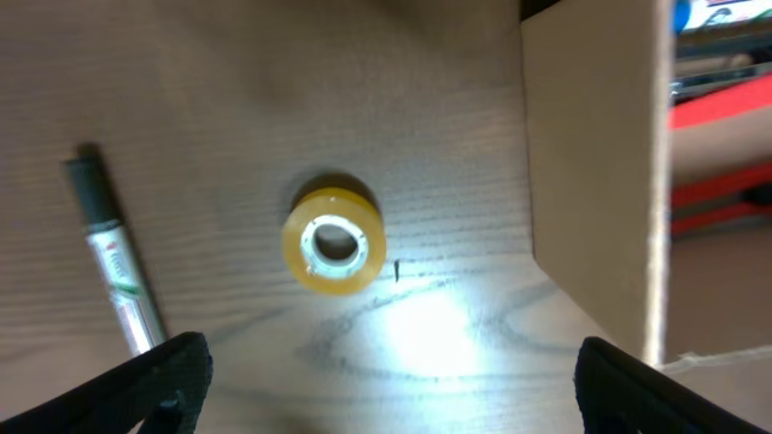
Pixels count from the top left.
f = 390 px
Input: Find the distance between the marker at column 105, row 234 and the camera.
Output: roughly 20.0 centimetres
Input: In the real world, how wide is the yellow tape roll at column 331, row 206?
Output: roughly 5.3 centimetres
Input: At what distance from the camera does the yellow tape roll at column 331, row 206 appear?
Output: roughly 19.7 centimetres
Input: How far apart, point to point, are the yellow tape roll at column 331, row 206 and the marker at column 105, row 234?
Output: roughly 11.8 centimetres
